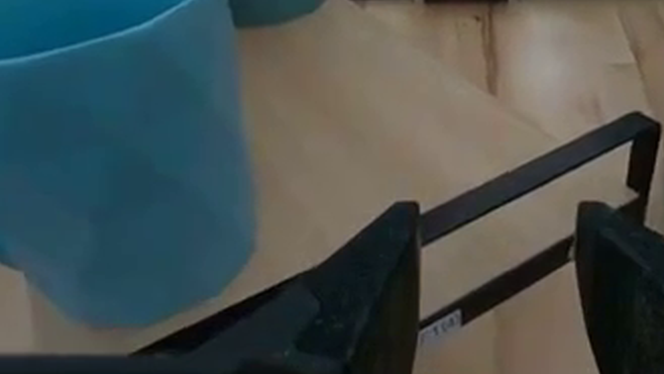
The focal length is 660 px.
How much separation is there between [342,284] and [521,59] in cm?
56.2

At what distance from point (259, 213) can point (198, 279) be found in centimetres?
4.2

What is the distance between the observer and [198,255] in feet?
0.680

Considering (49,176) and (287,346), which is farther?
(49,176)

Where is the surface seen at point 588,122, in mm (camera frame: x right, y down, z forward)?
(208, -52, 505)

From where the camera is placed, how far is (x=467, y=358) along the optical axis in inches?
14.02

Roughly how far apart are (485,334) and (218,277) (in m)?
0.200

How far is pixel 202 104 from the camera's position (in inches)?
7.27

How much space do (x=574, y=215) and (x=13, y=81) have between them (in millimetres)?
172

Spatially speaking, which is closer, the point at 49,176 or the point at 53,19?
the point at 49,176

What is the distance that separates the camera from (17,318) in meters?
0.439

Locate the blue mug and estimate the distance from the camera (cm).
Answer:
(63, 118), 16.5 cm

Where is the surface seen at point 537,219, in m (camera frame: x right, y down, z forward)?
(0.072, 0.012, 0.223)

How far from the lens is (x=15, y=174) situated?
173mm

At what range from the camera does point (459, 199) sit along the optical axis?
0.190m

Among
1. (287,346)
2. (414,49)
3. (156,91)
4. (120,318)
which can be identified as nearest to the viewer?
(287,346)

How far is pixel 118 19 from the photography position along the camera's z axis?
0.224 m

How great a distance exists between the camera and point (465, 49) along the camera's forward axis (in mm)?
625
